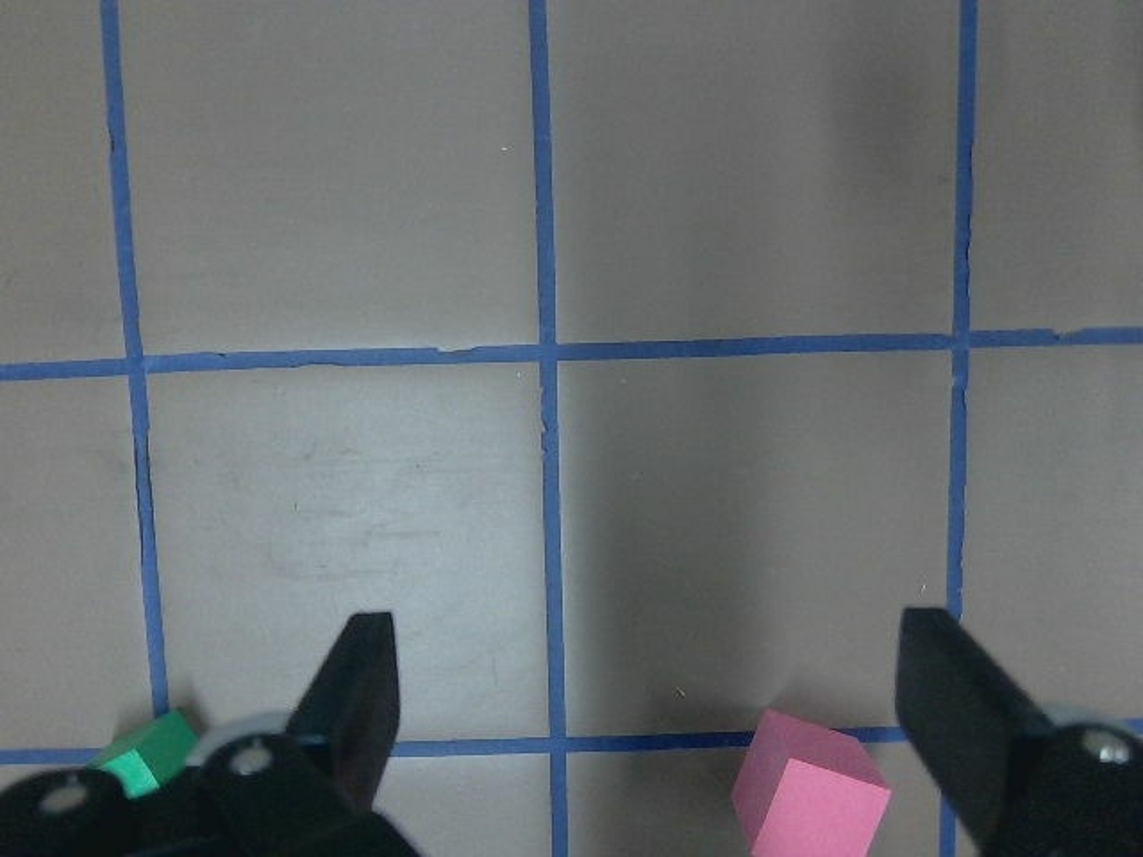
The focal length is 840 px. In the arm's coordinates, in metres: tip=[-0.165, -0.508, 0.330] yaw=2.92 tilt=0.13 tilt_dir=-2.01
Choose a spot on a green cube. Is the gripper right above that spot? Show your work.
Green cube: at (149, 754)
Spot straight below the gripper: (604, 447)
Error right in the picture ≈ -0.254 m
Error up in the picture ≈ -0.161 m
Picture right, in the arm's axes = (cos(yaw), sin(yaw)) = (cos(2.92), sin(2.92)) = (-0.976, 0.220)
Picture up, in the arm's axes = (-sin(yaw), cos(yaw)) = (-0.220, -0.976)
Move = error right * picture right + error up * picture up = -0.254 * (-0.976, 0.220) + (-0.161) * (-0.220, -0.976) = (0.283, 0.101) m
Goal = tip + move = (-0.165, -0.508) + (0.283, 0.101) = (0.118, -0.407) m
Distance to move = sqrt(0.283^2 + 0.101^2) = 0.300 m
Lined up (within 0.02 m)? 0.300 >= 0.02, so no
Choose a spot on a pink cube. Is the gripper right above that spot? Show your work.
Pink cube: at (811, 793)
Spot straight below the gripper: (604, 447)
Error right in the picture ≈ 0.105 m
Error up in the picture ≈ -0.181 m
Picture right, in the arm's axes = (cos(yaw), sin(yaw)) = (cos(2.92), sin(2.92)) = (-0.976, 0.220)
Picture up, in the arm's axes = (-sin(yaw), cos(yaw)) = (-0.220, -0.976)
Move = error right * picture right + error up * picture up = 0.105 * (-0.976, 0.220) + (-0.181) * (-0.220, -0.976) = (-0.063, 0.200) m
Goal = tip + move = (-0.165, -0.508) + (-0.063, 0.200) = (-0.228, -0.308) m
Distance to move = sqrt((-0.063)^2 + 0.200^2) = 0.210 m
Lined up (within 0.02 m)? 0.210 >= 0.02, so no
